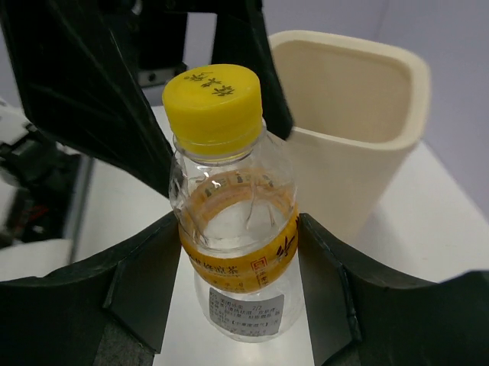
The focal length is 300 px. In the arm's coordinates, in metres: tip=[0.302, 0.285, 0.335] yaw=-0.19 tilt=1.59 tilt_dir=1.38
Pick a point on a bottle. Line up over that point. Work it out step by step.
Bottle: pixel (233, 190)
Going straight down, the gripper lands at: (239, 219)
Offset right in the image ≈ 0.000 m
Offset up in the image ≈ -0.014 m, after correcting for the viewing angle (in raw pixels, the point is above the landing spot)
Image right, in the arm's axes = (cos(yaw), sin(yaw)) = (cos(-0.19), sin(-0.19)) = (0.982, -0.189)
Image up, in the arm's axes = (-sin(yaw), cos(yaw)) = (0.189, 0.982)
Move = offset right · image right + offset up · image up = 0.000 · (0.982, -0.189) + (-0.014) · (0.189, 0.982) = (-0.003, -0.014) m
New position = tip + move = (0.302, 0.285) + (-0.003, -0.014) = (0.299, 0.271) m
Distance to move = √((-0.003)² + (-0.014)²) = 0.014 m
Lined up to begin with (within 0.02 m)? 0.014 < 0.02, so yes
